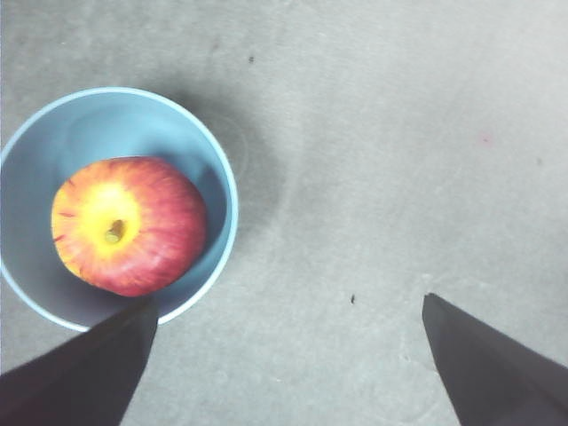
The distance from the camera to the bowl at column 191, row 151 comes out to 23.7 cm.
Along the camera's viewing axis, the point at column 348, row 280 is 25.2 cm out.
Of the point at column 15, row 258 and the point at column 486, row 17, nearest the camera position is the point at column 15, row 258.
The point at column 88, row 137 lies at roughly 22.4 cm from the camera.
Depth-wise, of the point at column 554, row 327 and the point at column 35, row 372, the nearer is the point at column 35, row 372.
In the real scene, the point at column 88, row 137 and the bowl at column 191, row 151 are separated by 5.6 cm, point to point.
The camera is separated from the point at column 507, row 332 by 25.4 cm.
